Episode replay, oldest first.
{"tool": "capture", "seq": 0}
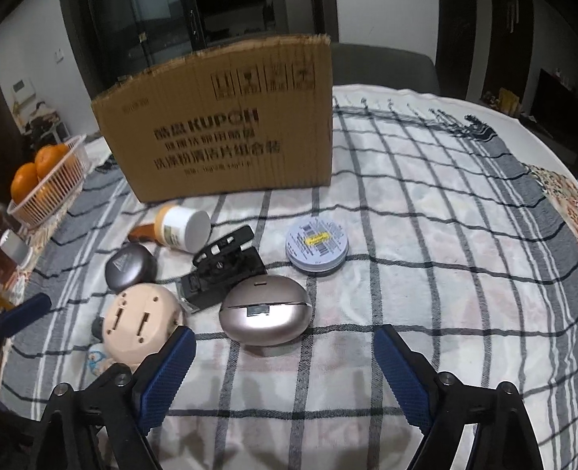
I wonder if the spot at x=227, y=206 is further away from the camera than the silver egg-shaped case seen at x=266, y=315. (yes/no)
yes
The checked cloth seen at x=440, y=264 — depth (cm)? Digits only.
18.4
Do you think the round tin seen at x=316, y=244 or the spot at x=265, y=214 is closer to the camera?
round tin seen at x=316, y=244
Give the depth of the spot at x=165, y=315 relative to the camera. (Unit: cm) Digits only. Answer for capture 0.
14.6
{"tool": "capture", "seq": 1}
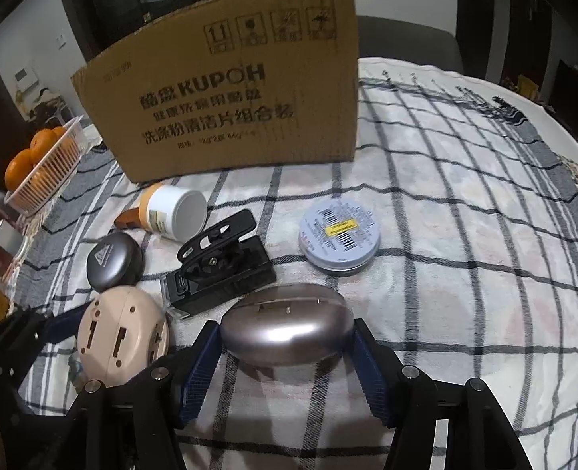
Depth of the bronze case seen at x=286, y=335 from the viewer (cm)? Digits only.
9.3
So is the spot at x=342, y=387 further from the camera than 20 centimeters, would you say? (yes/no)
no
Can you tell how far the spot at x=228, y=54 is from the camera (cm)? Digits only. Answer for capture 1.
12.4
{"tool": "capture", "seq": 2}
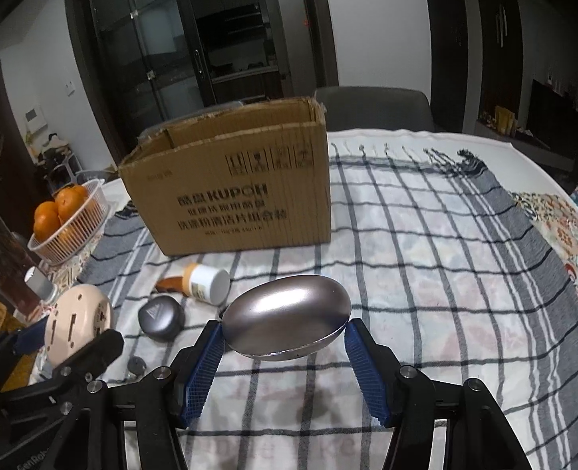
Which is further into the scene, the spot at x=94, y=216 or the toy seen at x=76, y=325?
spot at x=94, y=216
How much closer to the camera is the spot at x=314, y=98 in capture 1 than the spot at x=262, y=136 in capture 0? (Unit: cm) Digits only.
5.4
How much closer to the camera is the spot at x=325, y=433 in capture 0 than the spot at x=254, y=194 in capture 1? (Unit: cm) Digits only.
8.1
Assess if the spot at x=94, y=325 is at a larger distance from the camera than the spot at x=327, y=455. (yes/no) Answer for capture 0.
yes
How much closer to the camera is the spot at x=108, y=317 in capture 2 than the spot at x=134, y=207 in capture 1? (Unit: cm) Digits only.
9.9
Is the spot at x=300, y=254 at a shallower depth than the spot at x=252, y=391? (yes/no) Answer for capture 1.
no
